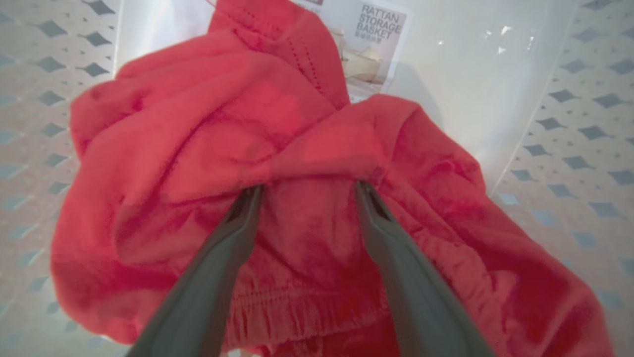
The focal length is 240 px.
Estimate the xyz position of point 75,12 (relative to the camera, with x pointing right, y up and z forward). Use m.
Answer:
(-0.103, 0.067, 0.095)

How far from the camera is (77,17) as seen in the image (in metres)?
0.098

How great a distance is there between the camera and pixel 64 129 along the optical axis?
0.107 m

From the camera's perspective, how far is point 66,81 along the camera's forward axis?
102 millimetres

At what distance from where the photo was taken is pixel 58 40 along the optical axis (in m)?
0.093

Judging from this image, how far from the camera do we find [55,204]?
4.22 inches

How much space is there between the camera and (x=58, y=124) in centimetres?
10.4

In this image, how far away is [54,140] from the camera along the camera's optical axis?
10.3cm

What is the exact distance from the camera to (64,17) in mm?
92
